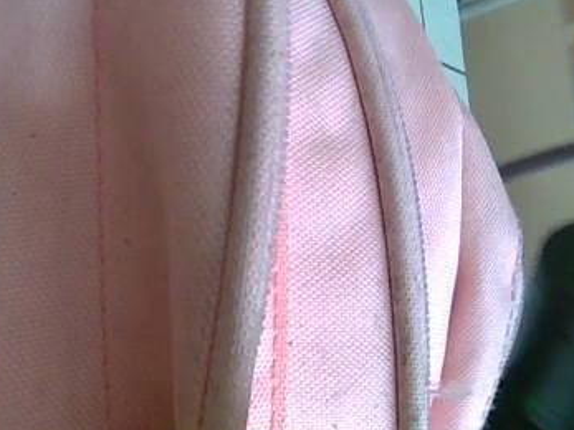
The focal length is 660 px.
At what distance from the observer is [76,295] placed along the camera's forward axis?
0.310 ft

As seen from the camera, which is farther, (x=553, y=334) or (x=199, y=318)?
(x=553, y=334)

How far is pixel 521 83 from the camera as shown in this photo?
83.9 cm

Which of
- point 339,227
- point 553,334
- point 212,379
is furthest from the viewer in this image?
point 553,334

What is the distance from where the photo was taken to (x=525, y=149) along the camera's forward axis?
0.83 metres

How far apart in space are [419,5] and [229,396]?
70.4cm

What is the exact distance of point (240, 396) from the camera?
0.08m

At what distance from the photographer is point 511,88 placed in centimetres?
84.4

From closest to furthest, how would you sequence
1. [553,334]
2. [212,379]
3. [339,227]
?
[212,379] < [339,227] < [553,334]

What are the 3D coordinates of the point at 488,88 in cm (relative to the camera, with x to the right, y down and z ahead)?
(24.6, -15.6, 86.0)

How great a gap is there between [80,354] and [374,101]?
65mm

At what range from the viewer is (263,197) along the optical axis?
0.08 metres

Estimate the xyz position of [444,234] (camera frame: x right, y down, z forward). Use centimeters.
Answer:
(3.1, 0.4, 13.7)

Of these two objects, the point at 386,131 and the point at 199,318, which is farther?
the point at 386,131

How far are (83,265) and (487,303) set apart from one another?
0.09m

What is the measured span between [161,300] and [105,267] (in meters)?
0.01

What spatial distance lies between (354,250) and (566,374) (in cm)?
13.7

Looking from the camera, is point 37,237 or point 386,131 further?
point 386,131

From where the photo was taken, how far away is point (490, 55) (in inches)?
33.95

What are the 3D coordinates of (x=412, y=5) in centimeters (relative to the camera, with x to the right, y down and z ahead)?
(12.8, -21.7, 71.1)

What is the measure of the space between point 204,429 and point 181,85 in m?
0.04

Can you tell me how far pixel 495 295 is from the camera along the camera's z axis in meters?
0.15

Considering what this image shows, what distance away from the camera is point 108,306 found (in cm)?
9.5
